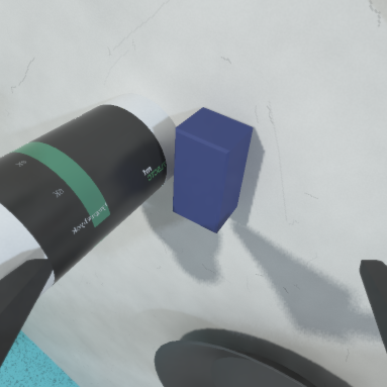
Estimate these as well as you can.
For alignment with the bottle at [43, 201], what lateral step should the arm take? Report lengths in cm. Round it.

left 6cm

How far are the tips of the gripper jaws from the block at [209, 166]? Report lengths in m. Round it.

approximately 0.05m

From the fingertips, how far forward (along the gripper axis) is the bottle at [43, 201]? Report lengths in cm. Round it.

approximately 2cm

